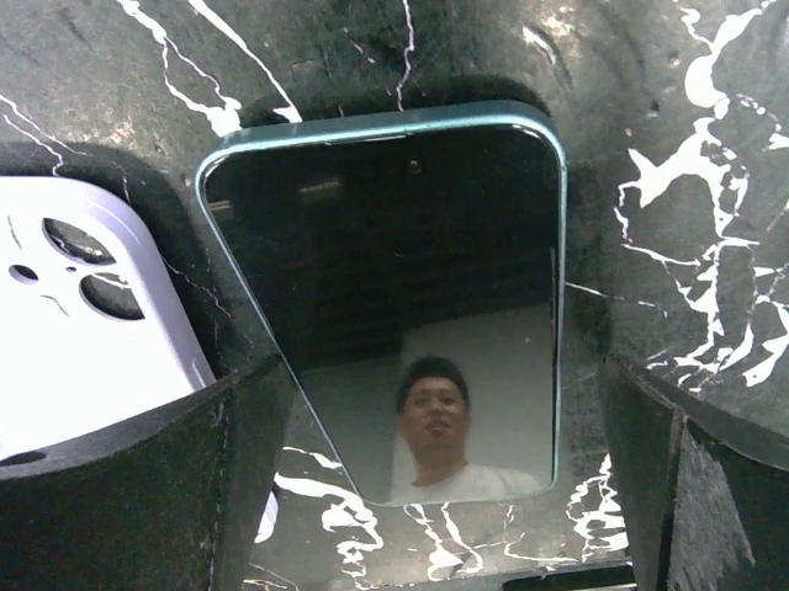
1. Is 20 cm more than the distance from the fingertips to the phone case @ (63, 368)?
yep
